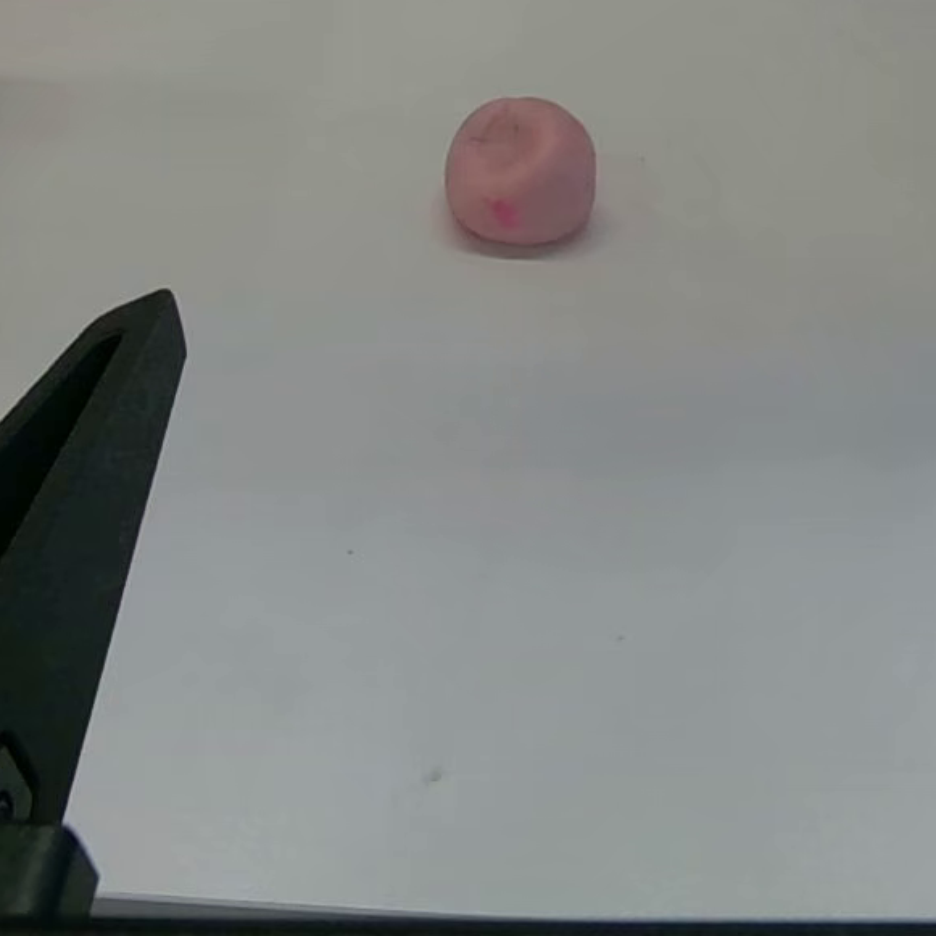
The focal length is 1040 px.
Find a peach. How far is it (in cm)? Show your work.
Position in the image: (522, 169)
Edges: (445, 173), (596, 173)
Apparent size = 596 - 445 = 151 px
Physical size ≈ 6.0 cm
Depth = focal length · physical size / apparent size = 1040 · 6.0 / 151 = 41.3 cm
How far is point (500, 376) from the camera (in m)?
0.36
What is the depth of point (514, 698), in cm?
26.7
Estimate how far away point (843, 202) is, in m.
0.45
